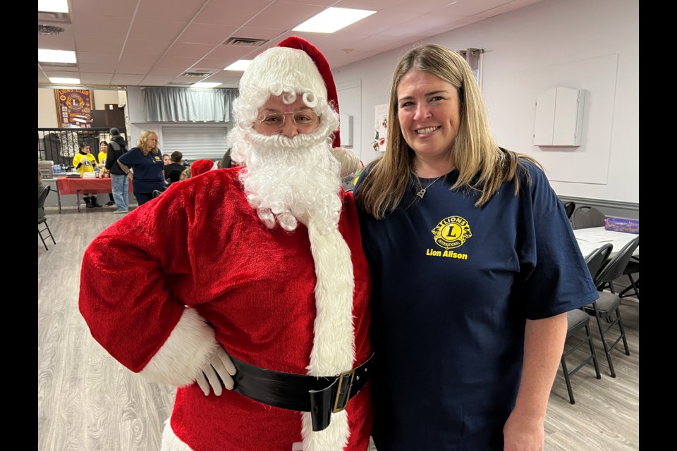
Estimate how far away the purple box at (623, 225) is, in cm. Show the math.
Edges: (604, 223), (638, 227)
Real span ≈ 30.4 cm
Span in pixels = √((638 - 604)² + (227 - 223)²) = 34 px
Focal length ≈ 450 px
Distance from the camera = focal length × real span / span in pixels = 450 × 30.4 / 34 = 402.4 cm
